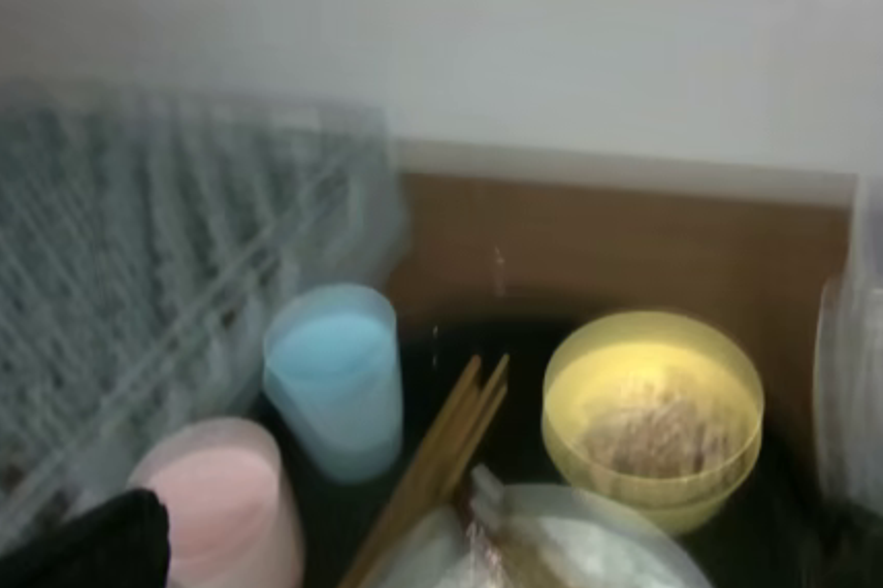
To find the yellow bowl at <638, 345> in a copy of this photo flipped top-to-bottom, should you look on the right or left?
right

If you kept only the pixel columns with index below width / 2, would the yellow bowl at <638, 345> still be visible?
no

